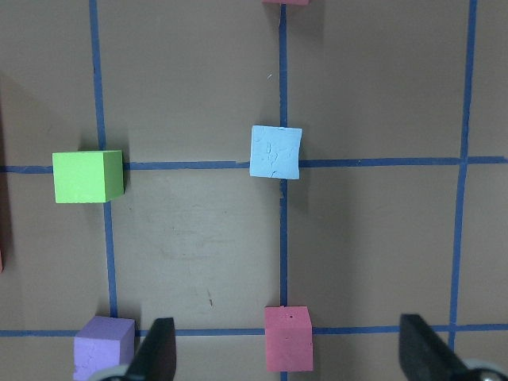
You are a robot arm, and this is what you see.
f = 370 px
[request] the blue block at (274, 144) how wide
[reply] approximately 5.5 cm
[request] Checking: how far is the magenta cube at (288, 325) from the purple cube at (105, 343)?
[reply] approximately 23.5 cm
